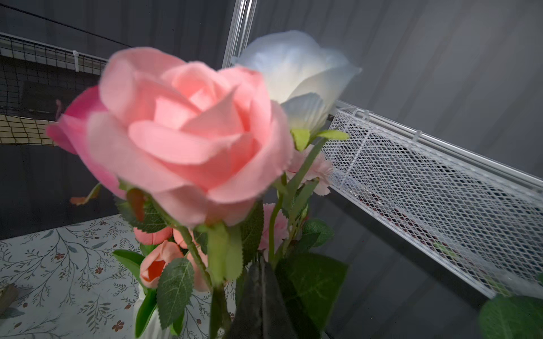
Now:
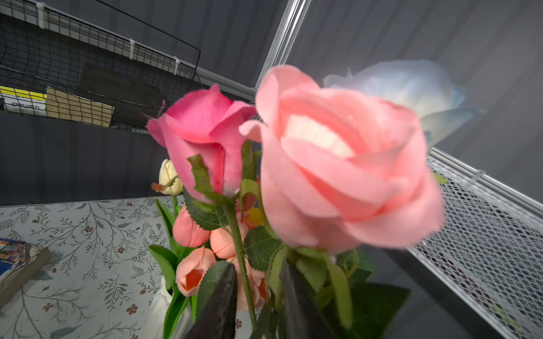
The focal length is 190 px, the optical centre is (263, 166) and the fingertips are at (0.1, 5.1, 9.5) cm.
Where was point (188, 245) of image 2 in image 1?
[152, 243]
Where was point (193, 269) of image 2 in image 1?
[153, 262]
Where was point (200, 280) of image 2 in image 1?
[162, 270]
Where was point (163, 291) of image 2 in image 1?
[141, 296]
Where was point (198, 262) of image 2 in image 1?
[158, 254]
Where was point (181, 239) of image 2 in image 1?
[142, 237]
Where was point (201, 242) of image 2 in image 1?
[164, 237]
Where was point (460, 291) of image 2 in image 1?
[417, 242]
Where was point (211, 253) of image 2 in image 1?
[174, 245]
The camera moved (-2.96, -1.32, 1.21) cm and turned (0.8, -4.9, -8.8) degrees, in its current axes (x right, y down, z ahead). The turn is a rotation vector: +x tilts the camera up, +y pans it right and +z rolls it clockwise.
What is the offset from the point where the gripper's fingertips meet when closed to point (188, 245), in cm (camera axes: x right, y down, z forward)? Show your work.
Match in image 1: (152, 243)
Lens distortion: small
Without the rotation = (152, 243) rotated by (-0.8, 4.9, 8.8) degrees = (162, 226)
Shift in x = 162 − 188 = -26 px
Pixels from centre = 162 − 263 = -101 px
Depth = (focal length × move right − pixels from centre × move ahead) / shift = (190 × (-2.96) − (-101) × 1.21) / (-26) = (-562.4 − (-122.21)) / (-26) = -440.19 / (-26) = 16.9 cm
Right of the camera ≈ -6.6 cm
Down from the camera ≈ 6.6 cm
Offset = (right, down, depth) − fingertips = (-6.6, 6.6, 16.9) − (0.1, 5.1, 9.5) = (-6.7, 1.5, 7.4) cm
Between the fingers? no
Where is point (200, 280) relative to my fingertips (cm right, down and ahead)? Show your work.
Match in image 1: (162, 270)
Lens distortion: small
Without the rotation = (162, 270) rotated by (-0.8, 4.9, 8.8) degrees = (167, 254)
Shift in x = 167 − 200 = -33 px
Pixels from centre = 167 − 263 = -96 px
Depth = (focal length × move right − pixels from centre × move ahead) / shift = (190 × (-2.96) − (-96) × 1.21) / (-33) = (-562.4 − (-116.16)) / (-33) = -446.24 / (-33) = 13.5 cm
Right of the camera ≈ -4.5 cm
Down from the camera ≈ 7.6 cm
Offset = (right, down, depth) − fingertips = (-4.5, 7.6, 13.5) − (0.1, 5.1, 9.5) = (-4.6, 2.5, 4.0) cm
Between the fingers? no
